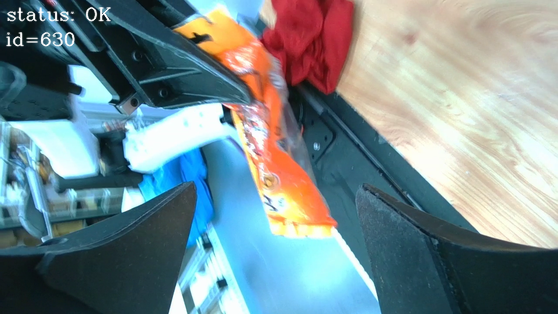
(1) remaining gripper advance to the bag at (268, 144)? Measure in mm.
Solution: 37mm
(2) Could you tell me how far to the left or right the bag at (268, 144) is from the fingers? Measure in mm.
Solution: 4mm to the left
